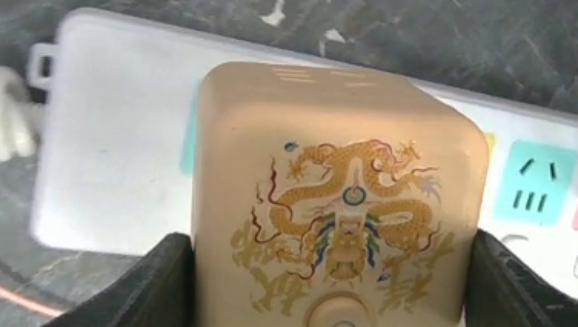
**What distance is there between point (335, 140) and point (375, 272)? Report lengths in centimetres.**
2.7 centimetres

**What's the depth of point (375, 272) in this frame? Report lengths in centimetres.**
12.6 centimetres

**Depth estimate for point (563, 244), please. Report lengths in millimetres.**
279 millimetres

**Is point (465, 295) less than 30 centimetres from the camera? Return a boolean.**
true

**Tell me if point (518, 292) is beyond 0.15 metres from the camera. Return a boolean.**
false

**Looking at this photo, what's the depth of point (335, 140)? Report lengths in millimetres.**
119 millimetres

